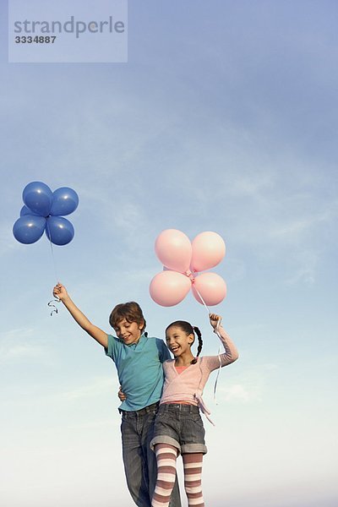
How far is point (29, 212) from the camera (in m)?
6.34
